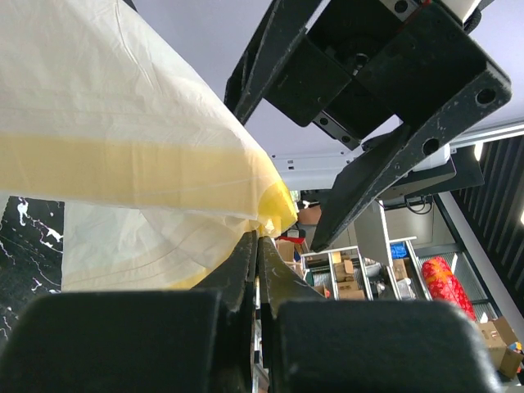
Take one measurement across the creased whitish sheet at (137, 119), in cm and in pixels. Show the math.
Real size ~ 8.6 cm
Endpoints: (21, 194), (201, 79)
Apparent size = sqrt((201 - 21)**2 + (194 - 79)**2) = 214 px
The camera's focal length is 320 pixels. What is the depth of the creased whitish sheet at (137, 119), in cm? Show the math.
Depth = focal length * real size / apparent size = 320 * 8.6 / 214 = 12.9 cm
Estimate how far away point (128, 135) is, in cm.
12.4
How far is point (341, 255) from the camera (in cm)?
426.2
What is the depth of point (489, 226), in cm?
390.9
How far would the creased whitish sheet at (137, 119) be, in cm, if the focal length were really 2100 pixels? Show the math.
Depth = focal length * real size / apparent size = 2100 * 8.6 / 214 = 84.4 cm
